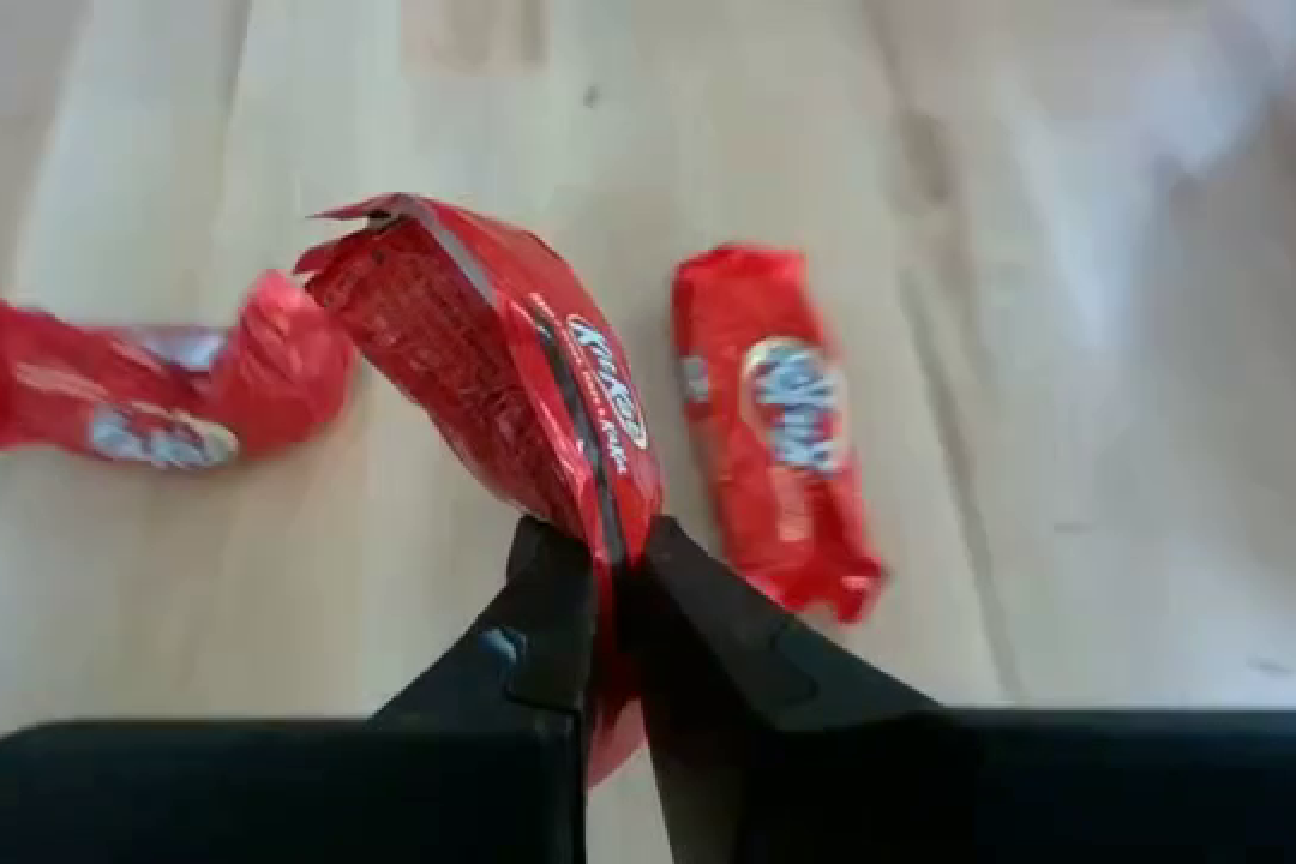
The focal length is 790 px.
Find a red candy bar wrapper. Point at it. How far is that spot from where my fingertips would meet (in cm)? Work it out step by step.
Where the fingertips would meet: at (625, 562), depth: about 10.9 cm
Red candy bar wrapper: at (764, 397), depth: about 16.6 cm
Forward = object depth - fingertip depth = 16.6 - 10.9 = 5.7 cm
Right of the fingertips: about 3.5 cm
Down from the fingertips: about -2.5 cm
Total distance = sqrt(forward^2 + right^2 + down^2) = sqrt(5.7^2 + 3.5^2 + (-2.5)^2) = 7.1 cm
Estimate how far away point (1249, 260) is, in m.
0.20
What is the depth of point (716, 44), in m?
0.23
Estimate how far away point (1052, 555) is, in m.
0.17
